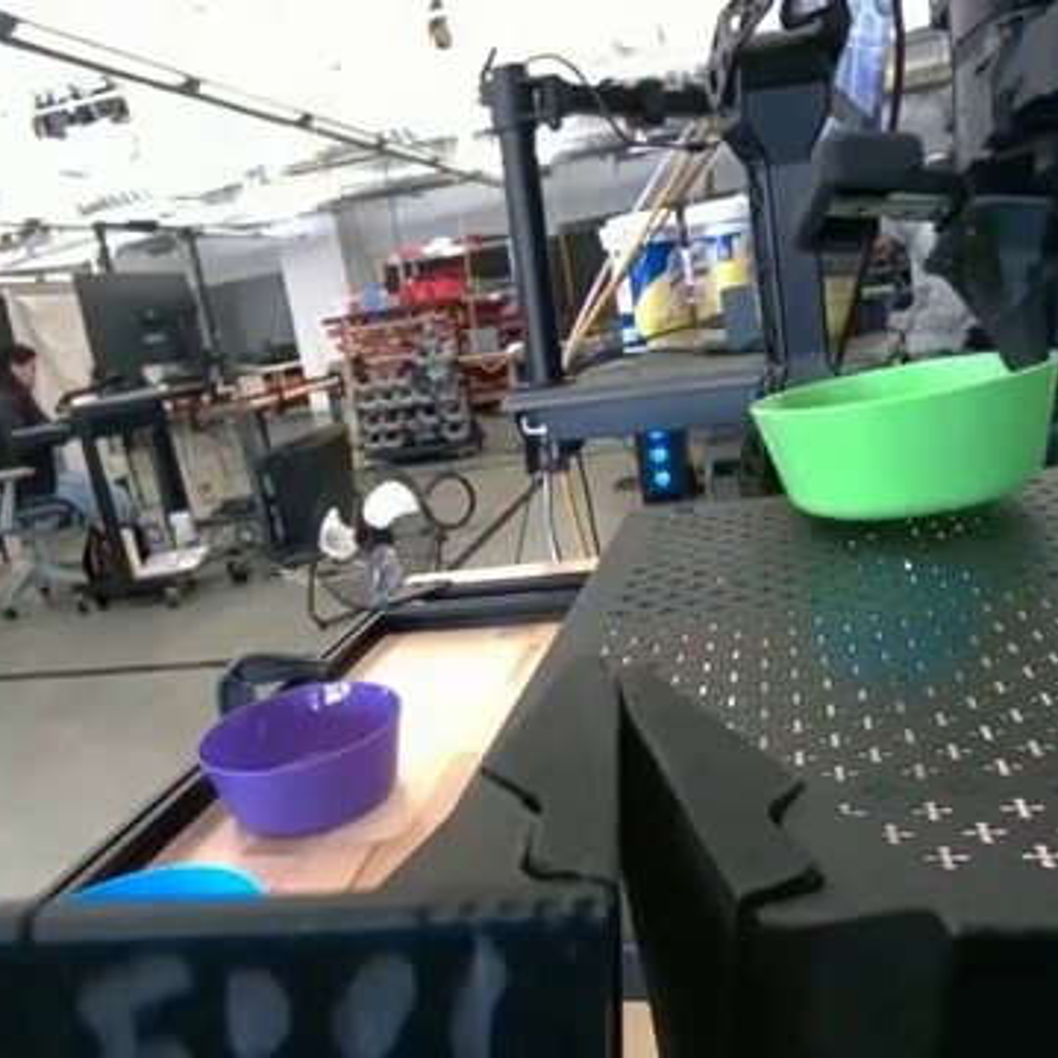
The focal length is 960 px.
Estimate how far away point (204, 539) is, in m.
3.73
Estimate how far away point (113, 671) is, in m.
3.07
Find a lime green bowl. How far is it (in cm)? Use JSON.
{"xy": [903, 442], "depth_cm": 34.3}
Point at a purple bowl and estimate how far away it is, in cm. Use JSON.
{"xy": [298, 789], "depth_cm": 46.3}
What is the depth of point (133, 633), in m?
3.36
